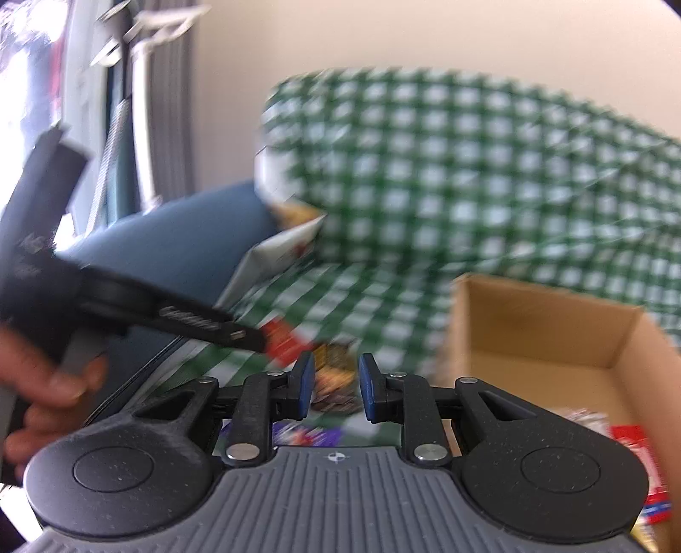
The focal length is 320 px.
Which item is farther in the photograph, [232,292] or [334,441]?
[232,292]

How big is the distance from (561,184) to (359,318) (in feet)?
1.45

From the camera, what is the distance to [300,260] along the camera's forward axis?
61.0 cm

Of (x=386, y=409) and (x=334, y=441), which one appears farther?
(x=334, y=441)

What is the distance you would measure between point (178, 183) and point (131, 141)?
299 mm

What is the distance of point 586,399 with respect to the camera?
0.28 metres

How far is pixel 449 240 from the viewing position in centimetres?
52.0

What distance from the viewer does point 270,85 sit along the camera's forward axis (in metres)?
0.73

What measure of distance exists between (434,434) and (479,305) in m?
0.31

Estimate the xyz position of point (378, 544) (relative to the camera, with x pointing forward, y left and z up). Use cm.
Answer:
(3.5, -0.6, -3.8)

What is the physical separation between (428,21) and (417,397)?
83.4cm

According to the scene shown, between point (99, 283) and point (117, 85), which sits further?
point (117, 85)

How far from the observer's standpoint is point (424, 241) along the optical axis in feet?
1.75

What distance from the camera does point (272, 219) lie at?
55.5cm

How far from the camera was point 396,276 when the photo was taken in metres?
0.58

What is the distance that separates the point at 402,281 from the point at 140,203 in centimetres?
64.4

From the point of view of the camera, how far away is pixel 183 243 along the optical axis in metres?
0.37

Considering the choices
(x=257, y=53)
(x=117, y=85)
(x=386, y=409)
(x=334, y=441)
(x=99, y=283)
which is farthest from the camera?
(x=257, y=53)

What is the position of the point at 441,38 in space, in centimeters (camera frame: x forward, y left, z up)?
(55.6, -24.7, 58.7)

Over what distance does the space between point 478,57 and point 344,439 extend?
2.638 feet

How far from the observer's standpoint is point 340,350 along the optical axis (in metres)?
0.39

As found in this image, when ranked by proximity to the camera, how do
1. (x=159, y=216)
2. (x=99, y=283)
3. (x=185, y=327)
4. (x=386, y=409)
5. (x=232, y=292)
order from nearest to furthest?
(x=386, y=409)
(x=99, y=283)
(x=185, y=327)
(x=159, y=216)
(x=232, y=292)

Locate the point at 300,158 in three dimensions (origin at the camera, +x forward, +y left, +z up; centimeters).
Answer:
(55.8, 6.8, 23.6)
